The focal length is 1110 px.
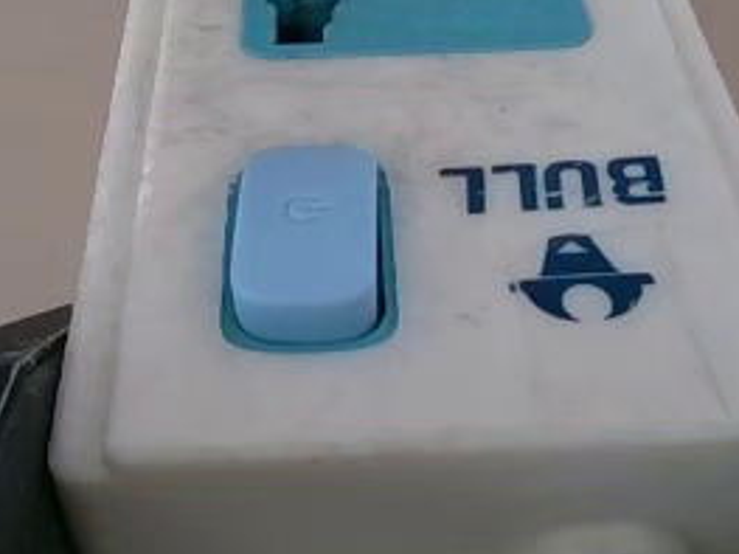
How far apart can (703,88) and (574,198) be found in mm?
19

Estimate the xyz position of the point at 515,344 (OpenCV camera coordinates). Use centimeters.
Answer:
(1.0, 0.5, 7.8)

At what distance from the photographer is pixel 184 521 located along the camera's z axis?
0.07 meters

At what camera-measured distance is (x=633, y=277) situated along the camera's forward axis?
3.22 inches

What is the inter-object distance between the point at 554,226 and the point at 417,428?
0.86 inches

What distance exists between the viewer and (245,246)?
0.08m

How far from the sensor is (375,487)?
0.07 meters

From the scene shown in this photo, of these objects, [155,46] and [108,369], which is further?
[155,46]

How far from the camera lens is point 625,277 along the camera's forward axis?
0.08 m

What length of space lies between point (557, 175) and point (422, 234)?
0.01 m

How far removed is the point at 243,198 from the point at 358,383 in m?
0.02

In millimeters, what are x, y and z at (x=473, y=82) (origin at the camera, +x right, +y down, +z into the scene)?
(9, -17, 97)

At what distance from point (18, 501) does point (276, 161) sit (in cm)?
3.2

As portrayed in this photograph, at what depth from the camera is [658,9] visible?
0.10m

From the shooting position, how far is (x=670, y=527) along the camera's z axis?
0.257 feet

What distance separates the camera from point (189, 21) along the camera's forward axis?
104mm

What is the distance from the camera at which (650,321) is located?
7.9cm

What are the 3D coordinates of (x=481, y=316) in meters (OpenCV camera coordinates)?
(0.008, 0.003, 0.079)
